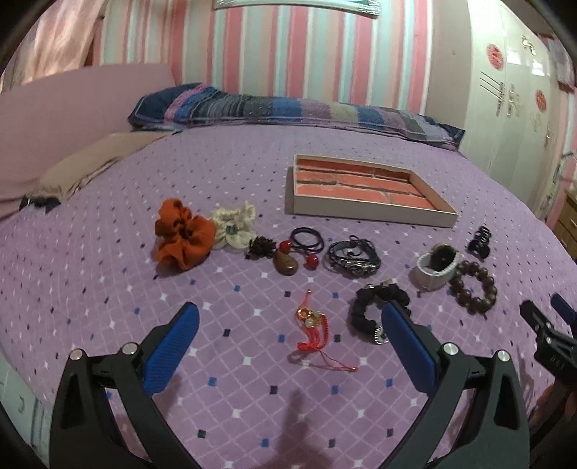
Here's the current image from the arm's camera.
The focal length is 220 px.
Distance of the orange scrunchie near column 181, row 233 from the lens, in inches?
10.3 inches

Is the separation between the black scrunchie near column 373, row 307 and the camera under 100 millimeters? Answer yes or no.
No

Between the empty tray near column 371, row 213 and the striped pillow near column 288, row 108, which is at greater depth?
The striped pillow

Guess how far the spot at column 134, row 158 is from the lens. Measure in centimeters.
64.7 centimeters

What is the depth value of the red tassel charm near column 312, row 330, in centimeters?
19.8 centimeters

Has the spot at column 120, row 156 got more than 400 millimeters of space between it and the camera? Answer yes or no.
Yes

